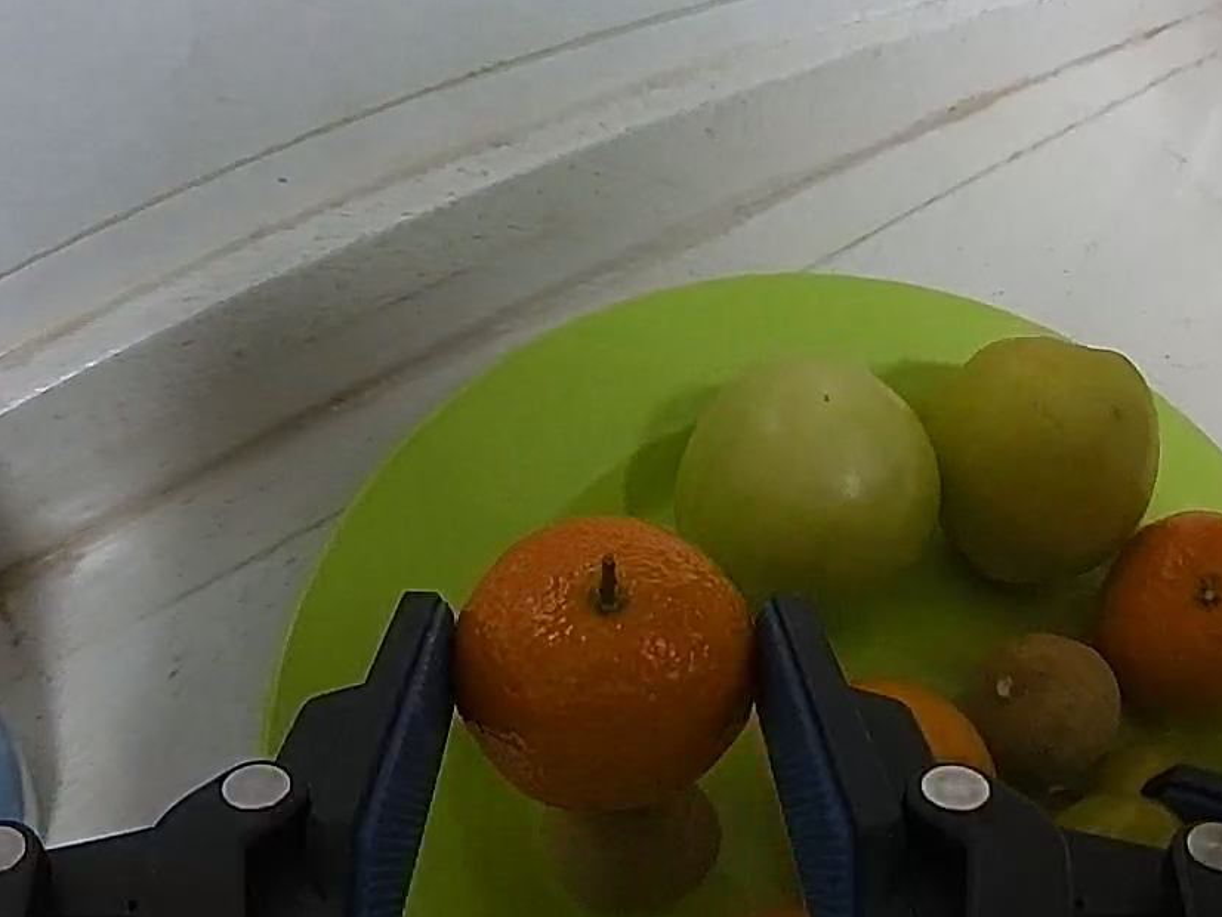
Would you say the large orange @ 601,679 is wider than 1.7 cm? Return a boolean. true
distance from camera to the large orange @ 601,679? (in cm) Tell me briefly. Seen from the camera, the large orange @ 601,679 lies at a depth of 10.1 cm.
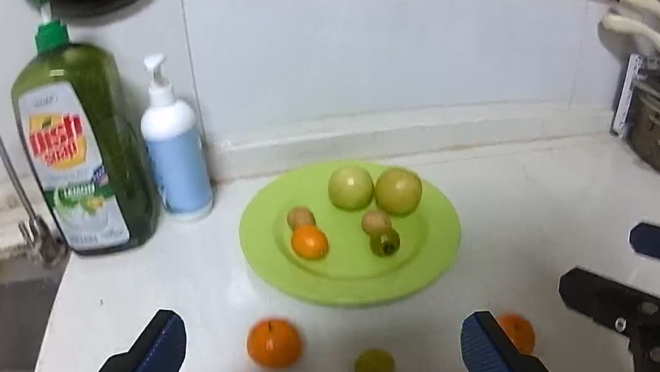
Would you say the green apple @ 350,186 is wider than 10 cm? Return a boolean. false
distance from camera to the small orange @ 272,341? (in cm) Tell me briefly. Seen from the camera, the small orange @ 272,341 lies at a depth of 26.3 cm.
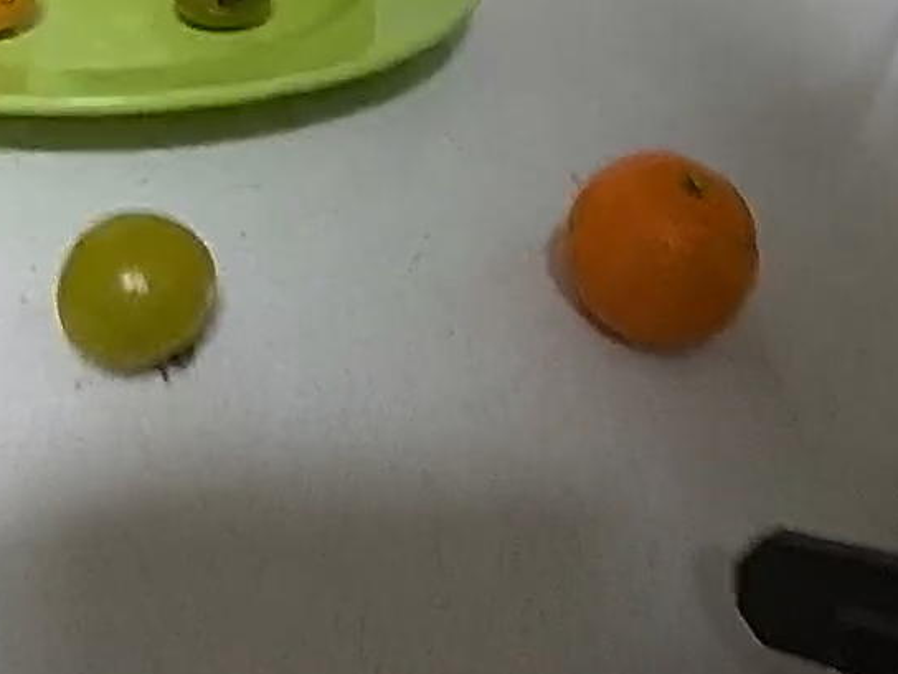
distance from camera to the green plate @ 106,48? (in cm) Tell me briefly. Seen from the camera, the green plate @ 106,48 lies at a depth of 25.4 cm.
